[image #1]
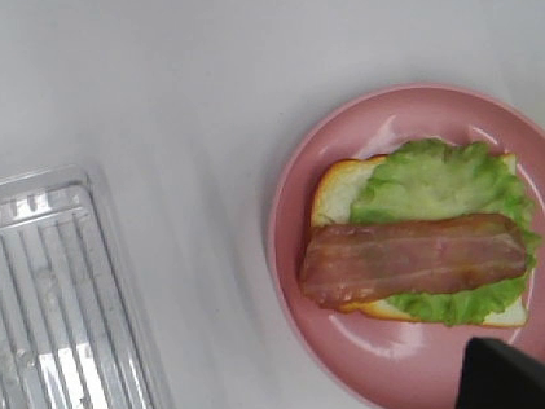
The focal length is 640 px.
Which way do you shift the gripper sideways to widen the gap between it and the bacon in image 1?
left

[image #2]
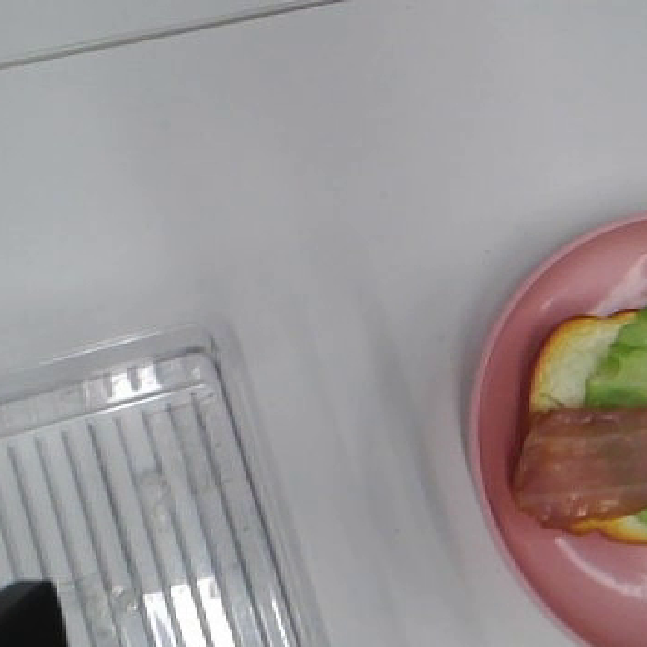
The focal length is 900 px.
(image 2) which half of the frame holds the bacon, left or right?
right

